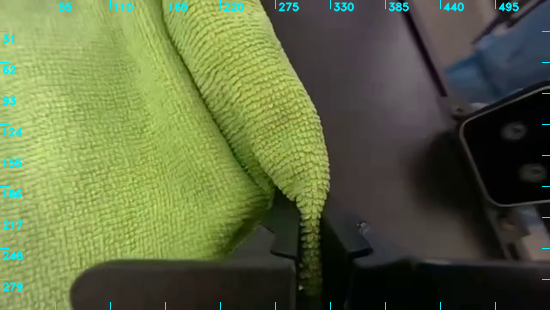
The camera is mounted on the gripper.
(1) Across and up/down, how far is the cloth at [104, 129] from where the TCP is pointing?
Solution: 7.7 cm to the left, 2.9 cm up
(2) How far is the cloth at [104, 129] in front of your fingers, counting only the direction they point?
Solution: 0.7 cm
